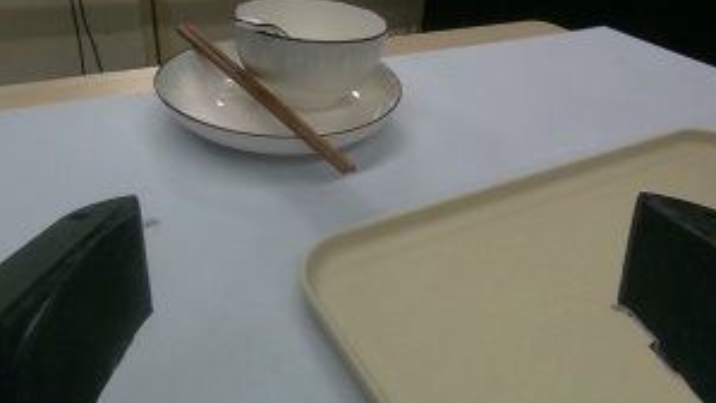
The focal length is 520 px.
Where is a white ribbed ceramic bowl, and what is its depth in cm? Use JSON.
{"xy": [310, 61], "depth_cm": 34.8}
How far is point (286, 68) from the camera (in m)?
0.35
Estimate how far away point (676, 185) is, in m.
0.36
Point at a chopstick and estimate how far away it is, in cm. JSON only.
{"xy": [233, 68], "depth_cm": 38.2}
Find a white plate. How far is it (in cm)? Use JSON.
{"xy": [207, 101], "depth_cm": 40.0}
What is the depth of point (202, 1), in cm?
153.9
